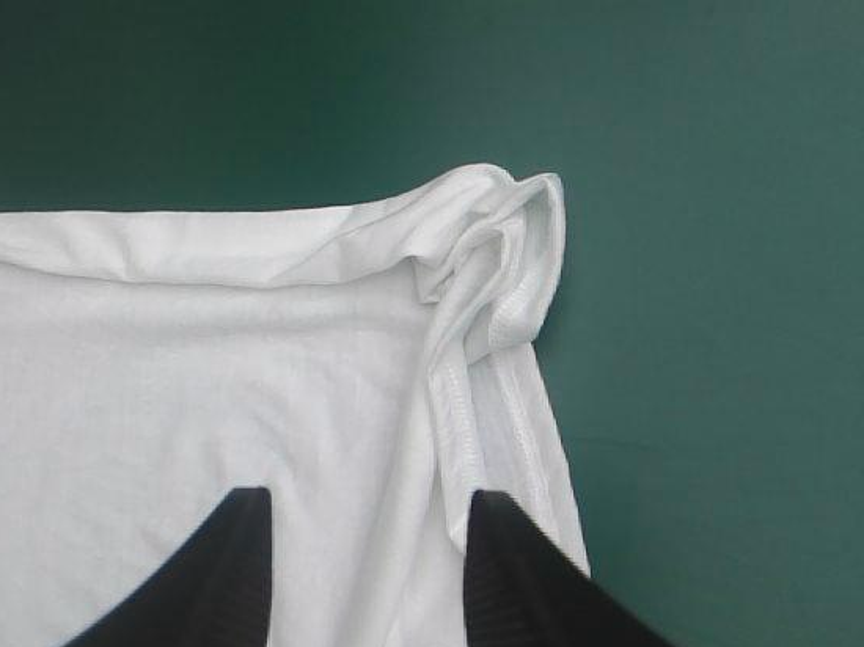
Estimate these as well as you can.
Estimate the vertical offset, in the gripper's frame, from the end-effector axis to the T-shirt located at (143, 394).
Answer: Move the gripper 89 mm down.
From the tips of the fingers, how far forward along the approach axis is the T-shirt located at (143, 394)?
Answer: Approximately 249 mm.
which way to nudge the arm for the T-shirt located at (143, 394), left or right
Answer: Should be left.
